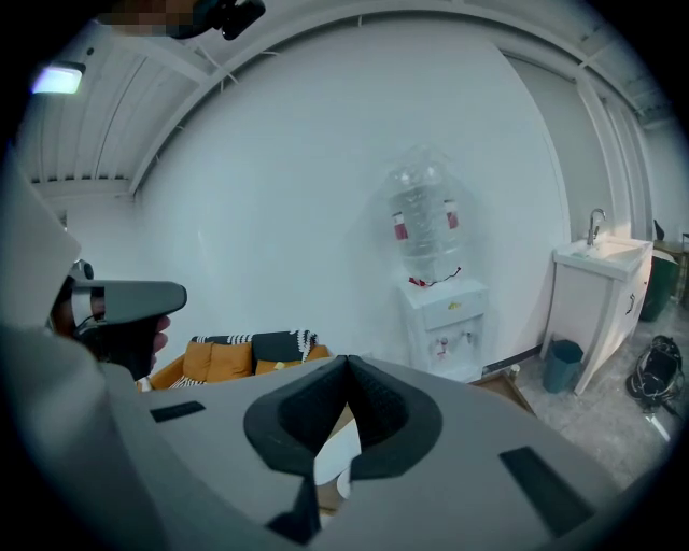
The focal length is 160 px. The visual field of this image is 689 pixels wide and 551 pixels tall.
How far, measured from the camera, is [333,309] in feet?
3.059

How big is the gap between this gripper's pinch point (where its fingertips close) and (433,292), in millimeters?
572

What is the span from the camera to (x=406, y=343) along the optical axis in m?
0.903

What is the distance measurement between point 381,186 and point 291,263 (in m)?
0.634

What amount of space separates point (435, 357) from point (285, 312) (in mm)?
879

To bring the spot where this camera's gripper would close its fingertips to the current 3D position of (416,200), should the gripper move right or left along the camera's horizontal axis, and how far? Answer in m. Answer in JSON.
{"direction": "right", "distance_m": 0.241}

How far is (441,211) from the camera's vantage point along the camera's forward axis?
0.477 meters

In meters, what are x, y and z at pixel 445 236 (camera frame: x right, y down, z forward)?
(0.333, -0.141, 0.496)

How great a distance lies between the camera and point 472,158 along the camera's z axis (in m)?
0.592

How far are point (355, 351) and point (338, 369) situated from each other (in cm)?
98.3

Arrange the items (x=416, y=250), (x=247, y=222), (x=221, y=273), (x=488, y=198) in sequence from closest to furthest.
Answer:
(x=416, y=250) → (x=488, y=198) → (x=247, y=222) → (x=221, y=273)

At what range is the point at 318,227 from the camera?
0.827 meters

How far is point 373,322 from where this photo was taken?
906mm

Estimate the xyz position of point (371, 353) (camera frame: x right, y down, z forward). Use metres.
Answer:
(0.156, 0.479, 0.965)

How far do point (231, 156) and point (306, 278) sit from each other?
989 millimetres

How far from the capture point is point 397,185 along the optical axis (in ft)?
1.758

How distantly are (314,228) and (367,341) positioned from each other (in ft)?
2.373

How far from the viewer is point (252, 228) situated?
90.1cm

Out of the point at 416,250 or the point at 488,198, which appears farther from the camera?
the point at 488,198

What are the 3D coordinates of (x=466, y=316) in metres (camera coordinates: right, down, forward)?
(0.439, 0.145, 0.511)

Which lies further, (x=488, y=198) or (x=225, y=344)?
(x=225, y=344)

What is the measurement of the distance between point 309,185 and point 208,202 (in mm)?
839

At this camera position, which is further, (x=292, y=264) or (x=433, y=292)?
(x=292, y=264)

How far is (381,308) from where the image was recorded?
2.868ft

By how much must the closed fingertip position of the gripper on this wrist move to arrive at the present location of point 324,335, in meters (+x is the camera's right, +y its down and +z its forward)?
(-0.136, 0.314, 0.888)

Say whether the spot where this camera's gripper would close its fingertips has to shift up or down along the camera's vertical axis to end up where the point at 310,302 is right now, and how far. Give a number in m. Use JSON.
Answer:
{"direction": "down", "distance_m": 0.099}

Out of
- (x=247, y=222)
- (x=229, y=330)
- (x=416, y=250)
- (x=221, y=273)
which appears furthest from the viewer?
(x=229, y=330)
